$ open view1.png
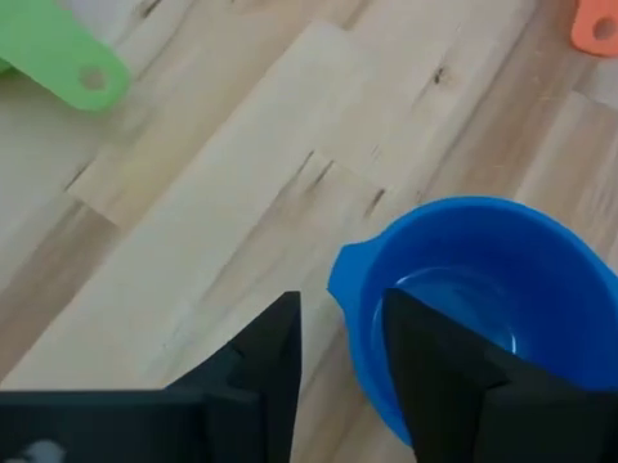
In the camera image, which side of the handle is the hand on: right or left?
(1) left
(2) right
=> (1)
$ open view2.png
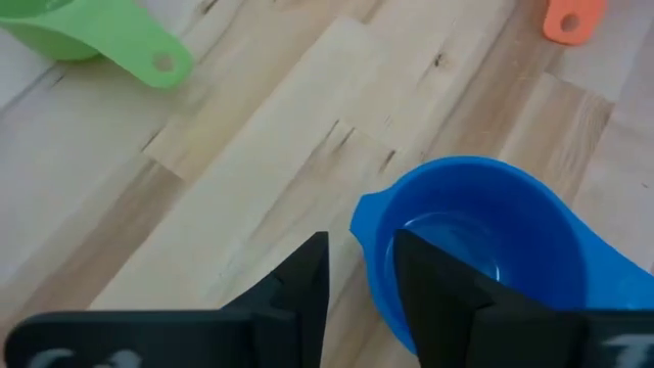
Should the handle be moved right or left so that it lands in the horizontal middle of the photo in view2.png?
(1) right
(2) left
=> (2)
